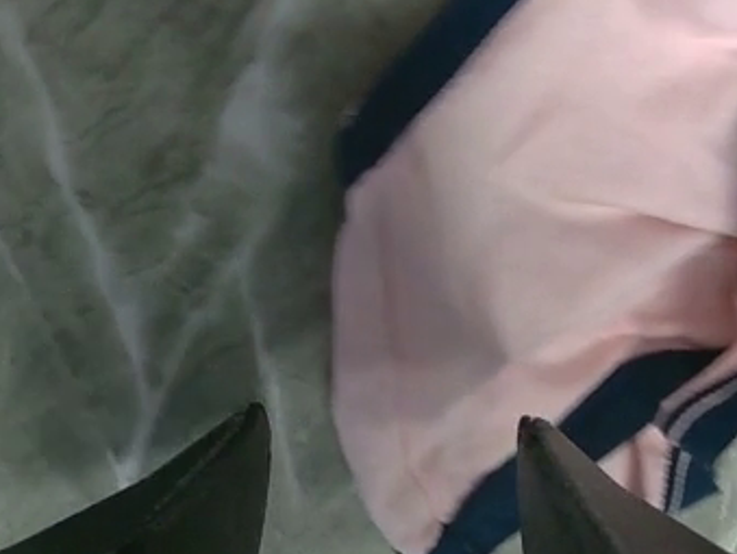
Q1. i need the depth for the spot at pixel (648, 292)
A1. 17.3 cm

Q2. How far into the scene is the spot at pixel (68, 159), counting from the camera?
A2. 11.6 cm

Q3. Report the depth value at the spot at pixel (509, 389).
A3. 17.1 cm

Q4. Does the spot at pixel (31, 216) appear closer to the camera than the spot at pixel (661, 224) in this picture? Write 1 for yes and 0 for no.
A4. 1

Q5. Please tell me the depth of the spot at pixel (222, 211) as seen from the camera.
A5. 13.0 cm

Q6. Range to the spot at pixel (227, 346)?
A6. 14.3 cm

